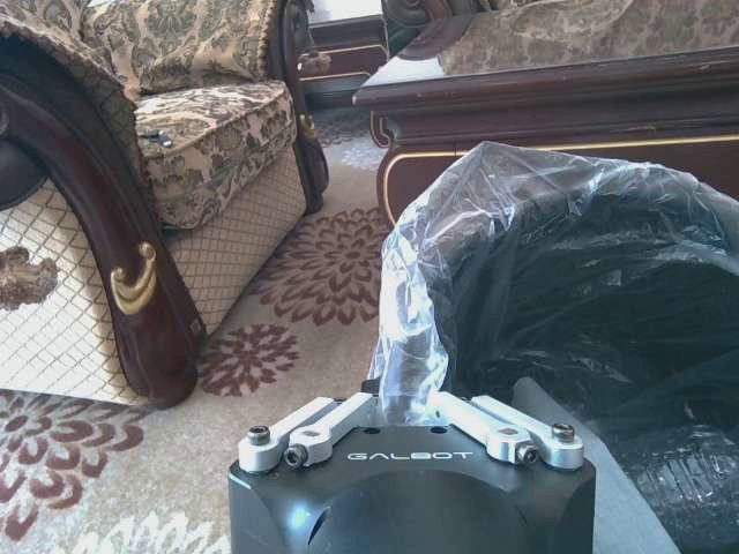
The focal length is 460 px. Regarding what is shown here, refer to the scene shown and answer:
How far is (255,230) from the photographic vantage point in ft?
3.77

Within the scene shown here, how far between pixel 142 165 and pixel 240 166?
9.07 inches

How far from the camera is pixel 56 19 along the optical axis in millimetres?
1216

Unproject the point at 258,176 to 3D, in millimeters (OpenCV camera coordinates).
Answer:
(-287, -269, 1139)

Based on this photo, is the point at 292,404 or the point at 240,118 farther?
the point at 240,118

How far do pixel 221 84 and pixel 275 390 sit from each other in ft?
2.71

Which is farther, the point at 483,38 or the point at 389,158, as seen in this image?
the point at 483,38

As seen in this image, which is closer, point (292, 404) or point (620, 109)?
point (620, 109)

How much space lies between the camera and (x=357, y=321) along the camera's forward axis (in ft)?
3.38

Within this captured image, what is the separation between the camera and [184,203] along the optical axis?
2.747 ft

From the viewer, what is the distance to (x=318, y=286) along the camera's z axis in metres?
1.17

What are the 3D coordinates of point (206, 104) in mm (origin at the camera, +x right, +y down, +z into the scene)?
(-358, -385, 972)

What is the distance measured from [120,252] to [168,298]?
5.22 inches

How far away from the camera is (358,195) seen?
161.1 centimetres

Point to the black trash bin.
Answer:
(577, 300)

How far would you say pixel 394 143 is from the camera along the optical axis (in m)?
0.67

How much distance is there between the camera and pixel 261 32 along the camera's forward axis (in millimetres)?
1160

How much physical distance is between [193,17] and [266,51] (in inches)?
10.11
